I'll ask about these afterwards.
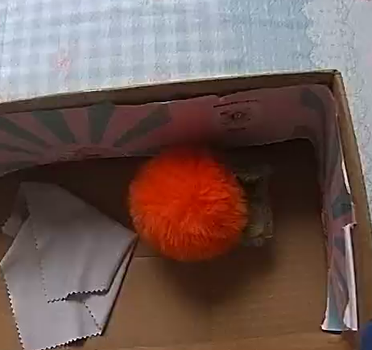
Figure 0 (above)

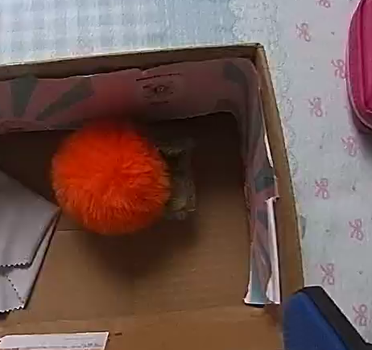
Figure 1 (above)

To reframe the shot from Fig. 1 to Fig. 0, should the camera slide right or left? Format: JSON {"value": "left"}
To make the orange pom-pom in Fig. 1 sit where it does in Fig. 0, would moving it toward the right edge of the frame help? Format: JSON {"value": "yes"}
